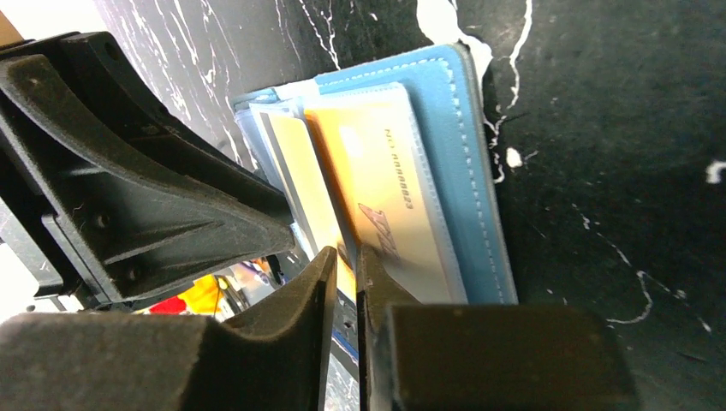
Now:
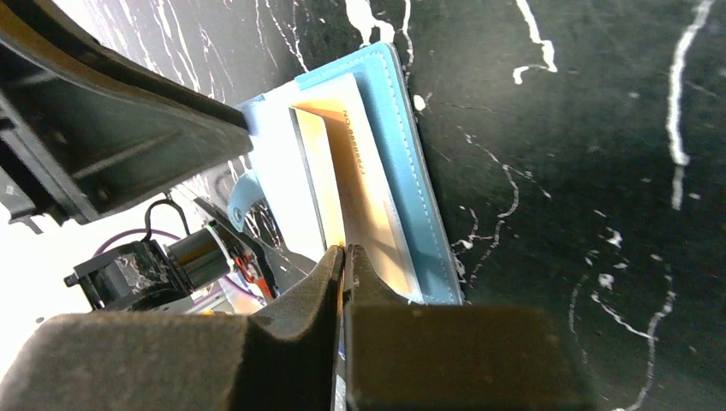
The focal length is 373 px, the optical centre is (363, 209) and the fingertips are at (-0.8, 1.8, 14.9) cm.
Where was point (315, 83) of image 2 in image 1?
[343, 88]
